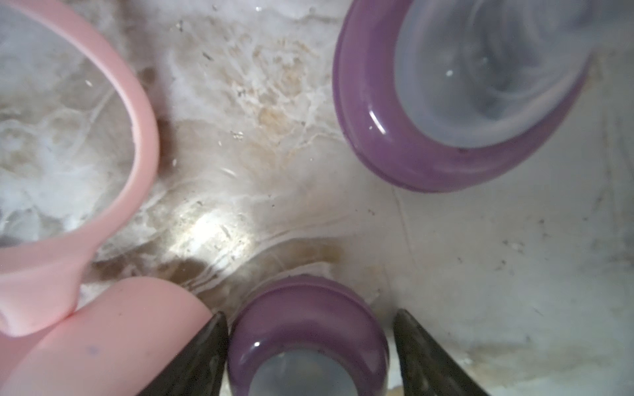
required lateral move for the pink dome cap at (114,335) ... left
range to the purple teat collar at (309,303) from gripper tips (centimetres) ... 2
